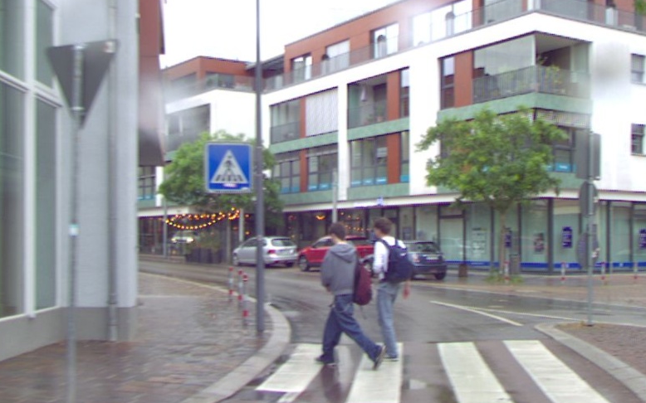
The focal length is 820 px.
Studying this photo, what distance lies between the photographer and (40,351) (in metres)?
10.6

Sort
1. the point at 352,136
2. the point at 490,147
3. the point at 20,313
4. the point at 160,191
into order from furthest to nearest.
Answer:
the point at 160,191
the point at 352,136
the point at 490,147
the point at 20,313

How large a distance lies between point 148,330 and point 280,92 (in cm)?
3588

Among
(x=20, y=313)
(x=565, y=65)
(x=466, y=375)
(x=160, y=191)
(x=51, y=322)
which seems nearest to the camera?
(x=466, y=375)

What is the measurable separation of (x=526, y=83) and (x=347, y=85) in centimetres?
1168

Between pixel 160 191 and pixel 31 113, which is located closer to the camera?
pixel 31 113

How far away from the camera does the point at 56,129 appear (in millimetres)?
12001

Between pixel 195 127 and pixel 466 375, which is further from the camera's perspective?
pixel 195 127

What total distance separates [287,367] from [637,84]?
2999 cm

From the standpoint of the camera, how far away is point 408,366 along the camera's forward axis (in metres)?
9.95

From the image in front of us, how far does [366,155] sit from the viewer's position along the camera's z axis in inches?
1701

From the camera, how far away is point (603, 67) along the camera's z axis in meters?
33.6

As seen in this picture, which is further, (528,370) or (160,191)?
(160,191)

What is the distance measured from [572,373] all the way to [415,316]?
6365 millimetres

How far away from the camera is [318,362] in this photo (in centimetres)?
1034

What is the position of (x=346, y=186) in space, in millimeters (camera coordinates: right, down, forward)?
(1143, -747, 42388)

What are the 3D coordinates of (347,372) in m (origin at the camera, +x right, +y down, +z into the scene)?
(0.28, 1.93, 9.60)

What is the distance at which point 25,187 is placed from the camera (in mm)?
10743

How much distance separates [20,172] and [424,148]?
2814 cm

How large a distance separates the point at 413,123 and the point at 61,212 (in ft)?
90.5

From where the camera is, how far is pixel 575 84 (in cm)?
3386

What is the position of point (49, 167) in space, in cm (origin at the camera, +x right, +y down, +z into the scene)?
(-410, -50, 1212)

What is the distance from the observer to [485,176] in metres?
29.3
